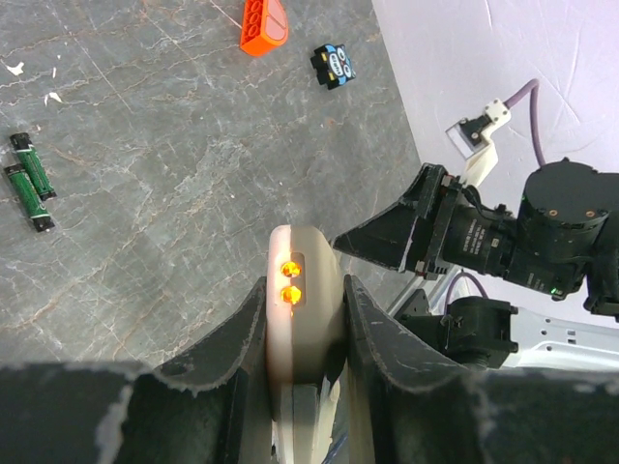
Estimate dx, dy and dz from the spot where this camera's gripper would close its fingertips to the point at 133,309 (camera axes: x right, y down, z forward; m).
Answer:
(-0.127, 0.037, 0.153)

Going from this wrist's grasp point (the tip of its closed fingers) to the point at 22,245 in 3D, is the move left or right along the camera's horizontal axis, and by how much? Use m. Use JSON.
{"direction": "left", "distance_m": 0.175}

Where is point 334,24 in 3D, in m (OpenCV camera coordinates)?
(0.035, -0.296, 0.594)

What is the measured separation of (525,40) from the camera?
643 mm

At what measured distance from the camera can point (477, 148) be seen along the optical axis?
0.383 meters

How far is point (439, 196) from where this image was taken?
1.204 ft

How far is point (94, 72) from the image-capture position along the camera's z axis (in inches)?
12.10

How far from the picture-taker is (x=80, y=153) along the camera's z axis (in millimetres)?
291

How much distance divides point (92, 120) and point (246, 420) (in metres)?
0.295

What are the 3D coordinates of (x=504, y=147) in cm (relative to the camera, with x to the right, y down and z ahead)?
(33.5, -14.6, 71.1)

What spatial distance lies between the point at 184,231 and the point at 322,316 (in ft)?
0.863

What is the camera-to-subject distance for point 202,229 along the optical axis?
36.1cm

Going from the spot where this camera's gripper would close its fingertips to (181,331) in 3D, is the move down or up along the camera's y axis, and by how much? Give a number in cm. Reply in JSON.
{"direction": "down", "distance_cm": 5.9}

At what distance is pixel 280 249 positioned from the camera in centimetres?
11.6

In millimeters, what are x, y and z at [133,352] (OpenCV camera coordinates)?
(-125, 86, 297)

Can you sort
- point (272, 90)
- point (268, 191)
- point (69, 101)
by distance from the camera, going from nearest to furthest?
point (69, 101)
point (268, 191)
point (272, 90)

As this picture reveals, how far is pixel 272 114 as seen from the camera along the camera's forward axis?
1.499ft

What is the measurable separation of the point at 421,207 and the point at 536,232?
3.71 inches

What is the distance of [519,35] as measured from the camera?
645 mm

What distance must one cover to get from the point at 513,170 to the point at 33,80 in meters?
0.694

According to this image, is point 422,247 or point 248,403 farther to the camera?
point 422,247

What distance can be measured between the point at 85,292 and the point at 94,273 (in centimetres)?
1.4

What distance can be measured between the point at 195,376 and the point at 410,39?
0.780 meters

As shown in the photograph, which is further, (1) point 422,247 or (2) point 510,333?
(2) point 510,333

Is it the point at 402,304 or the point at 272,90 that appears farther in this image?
the point at 402,304

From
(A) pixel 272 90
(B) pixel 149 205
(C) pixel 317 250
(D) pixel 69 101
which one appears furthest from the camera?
(A) pixel 272 90

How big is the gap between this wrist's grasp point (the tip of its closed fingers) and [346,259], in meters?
0.377
